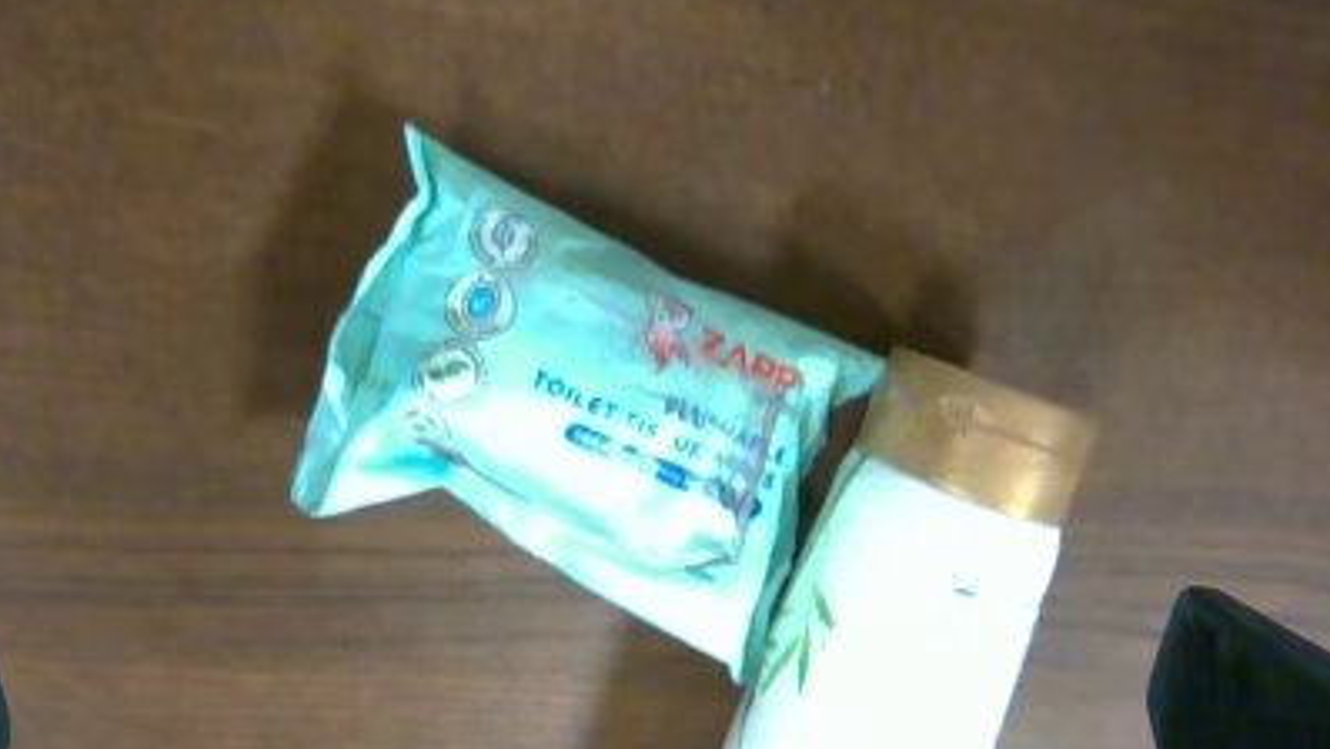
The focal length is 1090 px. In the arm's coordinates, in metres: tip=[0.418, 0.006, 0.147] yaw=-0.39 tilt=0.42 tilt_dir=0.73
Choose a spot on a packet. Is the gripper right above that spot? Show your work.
Packet: pixel (563, 386)
Where the gripper would land: (429, 416)
Error right in the image ≈ 0.027 m
Error up in the image ≈ 0.005 m
Image right, in the arm's axes = (cos(yaw), sin(yaw)) = (cos(-0.39), sin(-0.39)) = (0.925, -0.380)
Image up, in the arm's axes = (-sin(yaw), cos(yaw)) = (0.380, 0.925)
Move = error right · image right + error up · image up = 0.027 · (0.925, -0.380) + 0.005 · (0.380, 0.925) = (0.027, -0.006) m
New position = tip + move = (0.418, 0.006) + (0.027, -0.006) = (0.445, 0.000) m
Length of the move = √(0.027² + (-0.006)²) = 0.028 m
Lined up (within 0.02 m)? 0.028 ≥ 0.02, so no
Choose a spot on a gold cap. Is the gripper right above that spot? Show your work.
Gold cap: pixel (964, 429)
Where the gripper would land: (429, 416)
Error right in the image ≈ 0.114 m
Error up in the image ≈ -0.006 m
Image right, in the arm's axes = (cos(yaw), sin(yaw)) = (cos(-0.39), sin(-0.39)) = (0.925, -0.380)
Image up, in the arm's axes = (-sin(yaw), cos(yaw)) = (0.380, 0.925)
Move = error right · image right + error up · image up = 0.114 · (0.925, -0.380) + (-0.006) · (0.380, 0.925) = (0.103, -0.049) m
New position = tip + move = (0.418, 0.006) + (0.103, -0.049) = (0.521, -0.043) m
Length of the move = √(0.103² + (-0.049)²) = 0.114 m
Lined up (within 0.02 m)? 0.114 ≥ 0.02, so no
